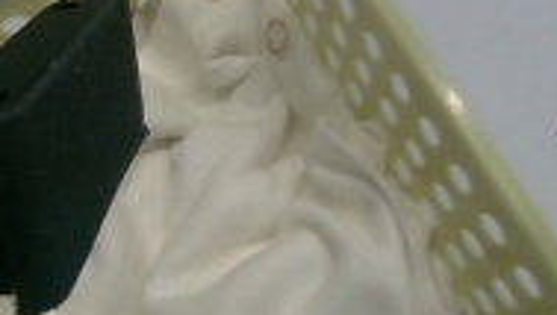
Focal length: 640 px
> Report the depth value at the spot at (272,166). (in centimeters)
20.4 cm
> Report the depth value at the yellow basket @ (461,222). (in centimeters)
17.6 cm
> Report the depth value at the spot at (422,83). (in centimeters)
16.3 cm
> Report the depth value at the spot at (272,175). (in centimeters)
20.0 cm
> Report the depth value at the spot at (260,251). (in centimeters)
18.4 cm
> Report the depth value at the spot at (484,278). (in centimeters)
17.7 cm
